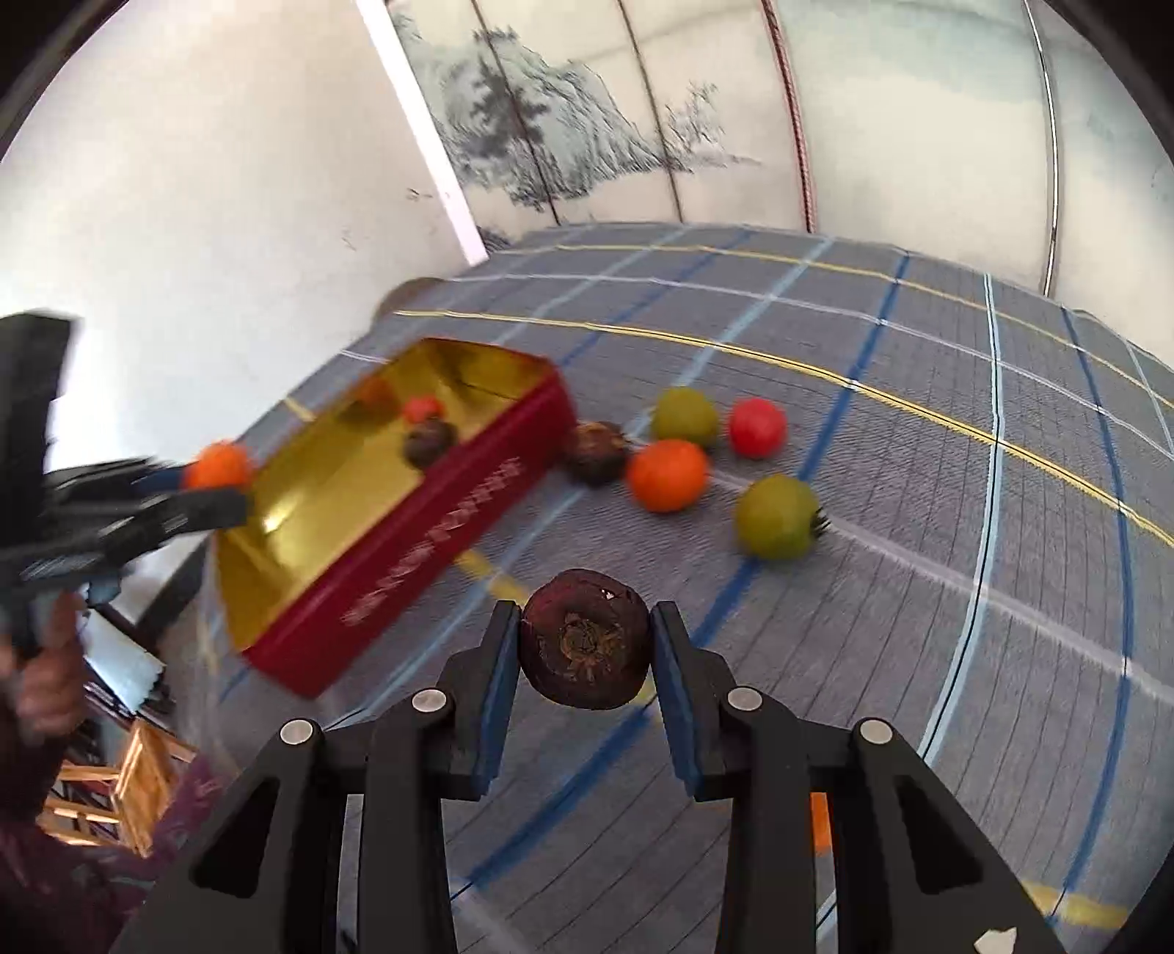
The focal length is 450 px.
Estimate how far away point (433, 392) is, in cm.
36.8
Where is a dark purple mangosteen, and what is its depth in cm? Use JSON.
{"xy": [585, 648], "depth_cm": 10.3}
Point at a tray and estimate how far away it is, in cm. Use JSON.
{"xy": [412, 544], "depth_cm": 20.8}
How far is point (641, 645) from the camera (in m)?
0.10
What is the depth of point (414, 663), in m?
0.19
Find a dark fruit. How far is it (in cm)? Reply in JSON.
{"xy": [596, 452], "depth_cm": 23.0}
